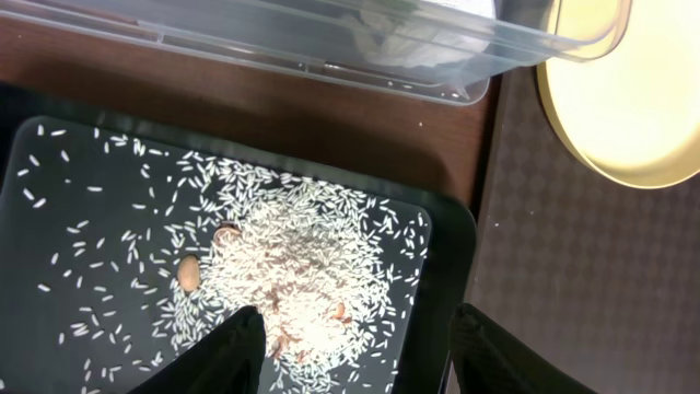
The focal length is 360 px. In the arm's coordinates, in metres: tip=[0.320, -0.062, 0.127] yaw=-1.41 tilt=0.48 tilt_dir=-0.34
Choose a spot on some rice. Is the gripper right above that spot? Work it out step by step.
Rice: at (298, 261)
Spot straight below the gripper: (301, 244)
Gap right in the picture ~ -0.002 m
Gap up in the picture ~ -0.010 m
Picture right, in the arm's axes = (cos(yaw), sin(yaw)) = (cos(-1.41), sin(-1.41)) = (0.160, -0.987)
Picture up, in the arm's axes = (-sin(yaw), cos(yaw)) = (0.987, 0.160)
Move = gap right * picture right + gap up * picture up = -0.002 * (0.160, -0.987) + (-0.010) * (0.987, 0.160) = (-0.010, 0.000) m
Goal = tip + move = (0.320, -0.062) + (-0.010, 0.000) = (0.310, -0.062) m
Distance to move = sqrt((-0.010)**2 + 0.000**2) = 0.010 m
Lined up (within 0.02 m)? 0.010 < 0.02, so yes
